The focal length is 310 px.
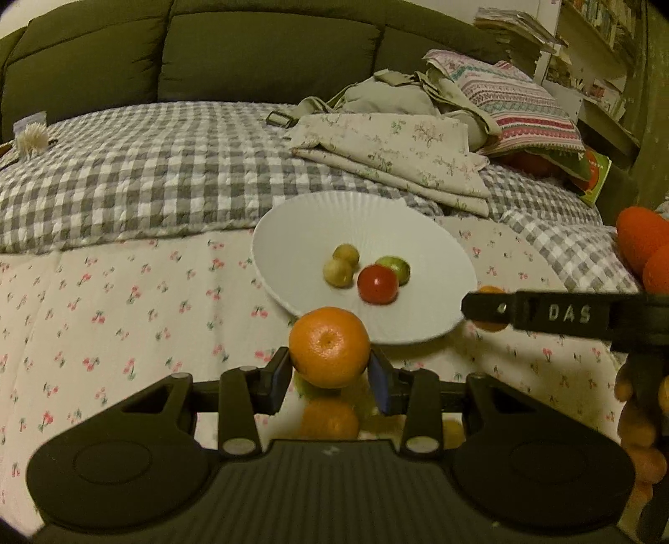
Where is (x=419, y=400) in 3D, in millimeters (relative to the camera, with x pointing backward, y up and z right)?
(-82, -34, 26)

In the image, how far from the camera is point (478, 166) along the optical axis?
19.14 inches

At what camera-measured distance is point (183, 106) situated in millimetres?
577

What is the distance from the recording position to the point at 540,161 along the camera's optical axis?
1.870 ft

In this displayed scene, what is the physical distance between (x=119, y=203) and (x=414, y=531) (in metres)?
0.377

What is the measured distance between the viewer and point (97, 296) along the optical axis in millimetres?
238

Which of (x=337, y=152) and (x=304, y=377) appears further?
(x=337, y=152)

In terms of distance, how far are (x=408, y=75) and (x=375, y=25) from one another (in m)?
0.180

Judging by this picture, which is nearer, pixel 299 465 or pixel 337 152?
pixel 299 465

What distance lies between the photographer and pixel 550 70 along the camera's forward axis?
951mm

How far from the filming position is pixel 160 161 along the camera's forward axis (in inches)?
12.50

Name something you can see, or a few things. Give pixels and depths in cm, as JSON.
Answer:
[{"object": "checked blanket", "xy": [126, 176], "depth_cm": 29.5}, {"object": "white ribbed plate", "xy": [422, 247], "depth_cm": 33.1}, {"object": "striped pillow", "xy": [514, 101], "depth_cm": 49.6}]

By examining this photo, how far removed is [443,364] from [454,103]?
53.4cm

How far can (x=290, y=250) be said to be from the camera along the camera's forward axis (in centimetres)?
29.5

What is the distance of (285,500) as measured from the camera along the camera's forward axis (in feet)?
0.148

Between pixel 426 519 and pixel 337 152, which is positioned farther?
pixel 337 152

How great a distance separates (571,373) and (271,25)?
3.038 feet

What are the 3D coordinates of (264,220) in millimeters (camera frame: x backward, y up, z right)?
(-294, 59, -64)
